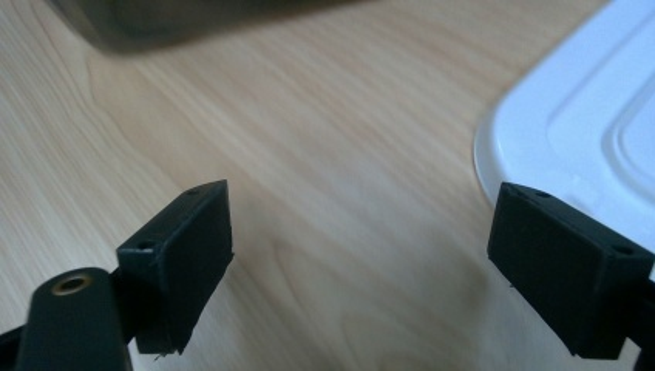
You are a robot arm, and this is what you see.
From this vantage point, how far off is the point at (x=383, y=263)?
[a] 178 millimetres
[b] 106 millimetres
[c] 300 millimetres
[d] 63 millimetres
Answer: b
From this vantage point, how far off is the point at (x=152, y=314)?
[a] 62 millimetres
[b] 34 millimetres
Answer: a
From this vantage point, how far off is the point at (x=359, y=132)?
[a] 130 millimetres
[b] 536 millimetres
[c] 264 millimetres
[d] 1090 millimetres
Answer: a
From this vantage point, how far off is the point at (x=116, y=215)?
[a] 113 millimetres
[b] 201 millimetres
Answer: a
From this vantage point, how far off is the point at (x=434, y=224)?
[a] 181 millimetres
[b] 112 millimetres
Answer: b
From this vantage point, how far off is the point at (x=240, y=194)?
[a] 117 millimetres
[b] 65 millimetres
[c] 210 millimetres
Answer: a
